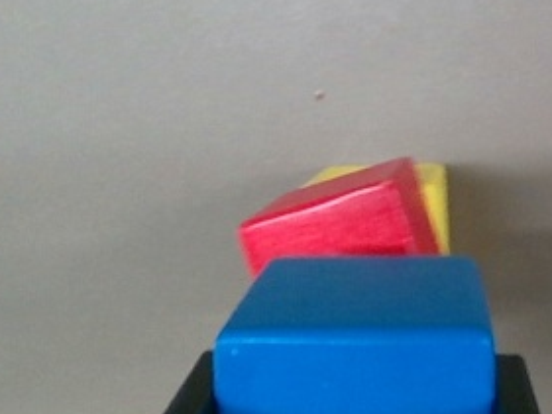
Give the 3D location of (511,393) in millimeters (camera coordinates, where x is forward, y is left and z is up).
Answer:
(137, -43, -34)

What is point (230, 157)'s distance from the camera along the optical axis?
12.88 inches

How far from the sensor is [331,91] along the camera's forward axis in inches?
12.20

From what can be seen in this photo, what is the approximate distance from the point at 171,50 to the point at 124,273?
3.91 inches

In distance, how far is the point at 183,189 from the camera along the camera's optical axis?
0.336 meters

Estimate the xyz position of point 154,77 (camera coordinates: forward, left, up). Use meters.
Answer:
(0.330, 0.050, 0.055)

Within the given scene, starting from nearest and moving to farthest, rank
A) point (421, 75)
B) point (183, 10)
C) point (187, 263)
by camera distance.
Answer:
1. point (421, 75)
2. point (183, 10)
3. point (187, 263)

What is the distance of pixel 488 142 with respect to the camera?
296 millimetres

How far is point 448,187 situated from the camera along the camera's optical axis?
0.304m

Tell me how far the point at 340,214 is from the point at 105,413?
211mm

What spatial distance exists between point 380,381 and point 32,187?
0.835ft

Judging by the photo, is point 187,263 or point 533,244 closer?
point 533,244

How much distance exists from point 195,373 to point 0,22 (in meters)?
0.242

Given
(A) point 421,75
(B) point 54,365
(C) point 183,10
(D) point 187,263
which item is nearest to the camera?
(A) point 421,75

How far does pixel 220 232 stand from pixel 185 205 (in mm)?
19

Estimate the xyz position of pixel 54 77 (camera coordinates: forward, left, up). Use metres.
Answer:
(0.342, 0.093, 0.056)

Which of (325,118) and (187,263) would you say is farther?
(187,263)

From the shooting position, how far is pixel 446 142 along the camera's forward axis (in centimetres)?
30.1

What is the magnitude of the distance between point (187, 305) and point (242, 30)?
120 millimetres

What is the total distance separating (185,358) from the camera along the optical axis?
35.1 cm

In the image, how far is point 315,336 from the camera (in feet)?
0.446

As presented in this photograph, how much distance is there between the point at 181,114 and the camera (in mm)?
330
